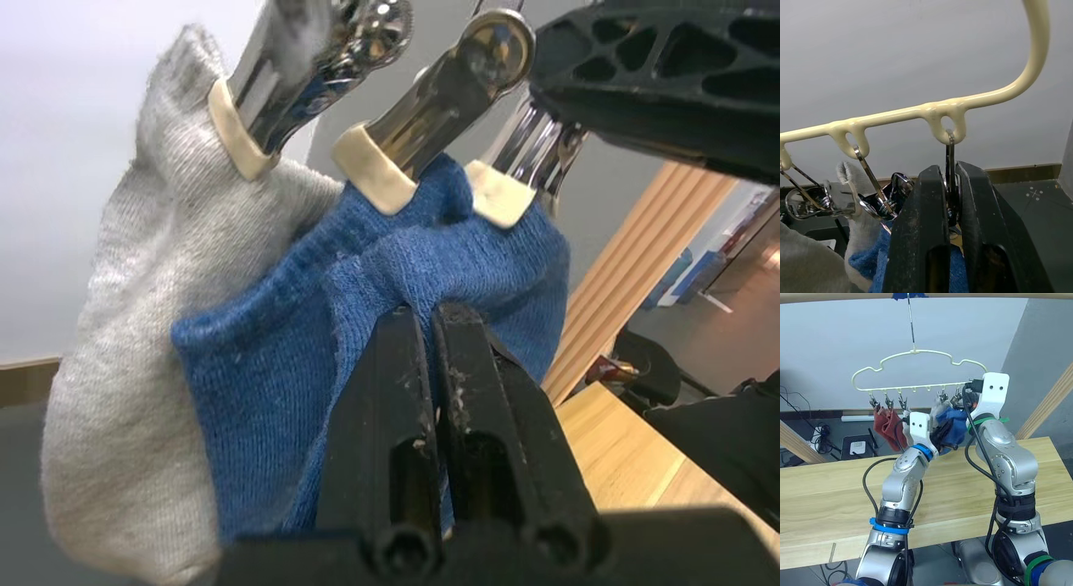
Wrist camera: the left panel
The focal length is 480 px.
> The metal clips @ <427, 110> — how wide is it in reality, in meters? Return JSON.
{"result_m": 0.015}
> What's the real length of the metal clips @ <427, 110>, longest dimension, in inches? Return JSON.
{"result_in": 1.5}
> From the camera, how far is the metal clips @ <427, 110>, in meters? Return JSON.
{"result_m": 0.108}
